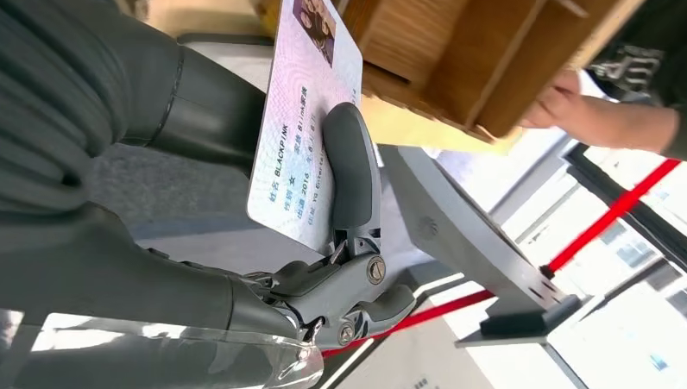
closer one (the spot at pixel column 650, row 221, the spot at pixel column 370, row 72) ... the spot at pixel column 370, row 72
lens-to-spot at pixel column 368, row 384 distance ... 329.9 cm
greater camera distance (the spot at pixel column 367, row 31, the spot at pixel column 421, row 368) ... the spot at pixel column 421, row 368
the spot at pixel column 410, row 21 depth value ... 25.0 cm
